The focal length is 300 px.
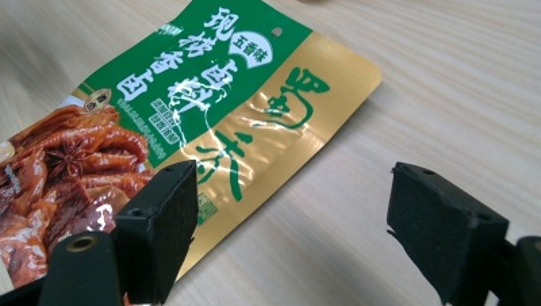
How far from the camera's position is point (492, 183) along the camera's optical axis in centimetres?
15.0

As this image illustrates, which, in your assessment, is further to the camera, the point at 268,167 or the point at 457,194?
the point at 268,167

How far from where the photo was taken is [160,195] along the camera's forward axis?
73 mm

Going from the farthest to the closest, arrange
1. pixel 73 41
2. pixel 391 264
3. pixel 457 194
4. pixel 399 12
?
pixel 73 41 → pixel 399 12 → pixel 391 264 → pixel 457 194

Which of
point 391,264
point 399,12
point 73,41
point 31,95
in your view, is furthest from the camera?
point 73,41

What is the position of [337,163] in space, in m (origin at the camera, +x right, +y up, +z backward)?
(0.038, -0.006, -0.167)

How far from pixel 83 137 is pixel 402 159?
0.20m

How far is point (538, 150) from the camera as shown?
0.15m

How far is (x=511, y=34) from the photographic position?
0.622 ft

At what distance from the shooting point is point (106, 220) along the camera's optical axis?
15.7 centimetres

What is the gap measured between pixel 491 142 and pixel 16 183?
281 mm

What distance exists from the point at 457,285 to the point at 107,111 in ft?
0.67

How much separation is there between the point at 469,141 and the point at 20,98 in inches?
12.68

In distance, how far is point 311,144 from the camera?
0.17 metres

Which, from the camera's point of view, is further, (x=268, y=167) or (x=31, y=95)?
(x=31, y=95)

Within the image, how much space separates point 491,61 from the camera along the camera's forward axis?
0.599 feet

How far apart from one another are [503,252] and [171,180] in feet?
0.27

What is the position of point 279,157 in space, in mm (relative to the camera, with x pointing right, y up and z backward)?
(5, -3, -168)

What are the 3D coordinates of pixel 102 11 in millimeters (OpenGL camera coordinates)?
(-157, 132, -270)

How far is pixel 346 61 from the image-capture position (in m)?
0.18

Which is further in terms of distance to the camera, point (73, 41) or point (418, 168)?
point (73, 41)

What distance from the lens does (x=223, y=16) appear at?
8.62 inches

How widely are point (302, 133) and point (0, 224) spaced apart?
190 mm
